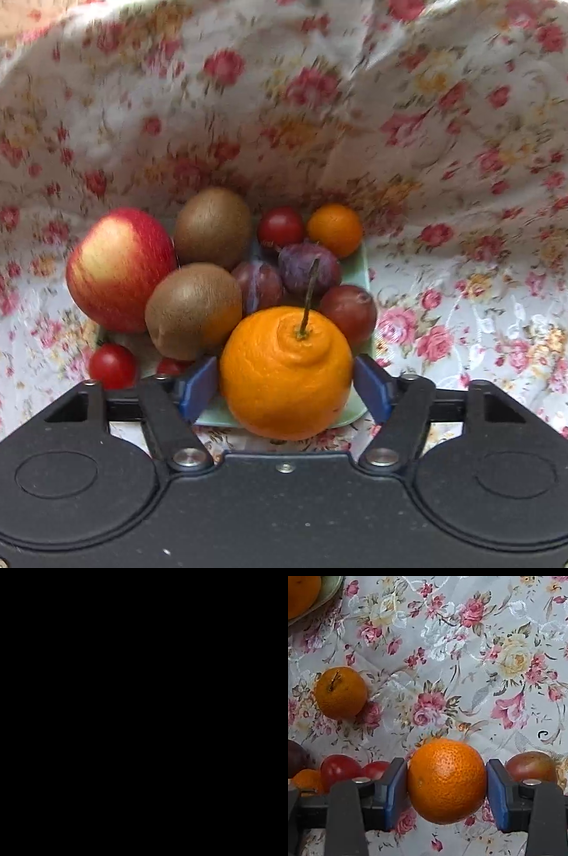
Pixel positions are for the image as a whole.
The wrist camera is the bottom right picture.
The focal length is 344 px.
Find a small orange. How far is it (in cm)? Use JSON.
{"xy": [446, 781], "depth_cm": 11.8}
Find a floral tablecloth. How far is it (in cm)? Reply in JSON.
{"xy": [531, 589], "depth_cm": 25.3}
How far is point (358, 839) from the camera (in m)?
0.07
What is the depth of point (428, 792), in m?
0.12
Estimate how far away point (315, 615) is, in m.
0.31
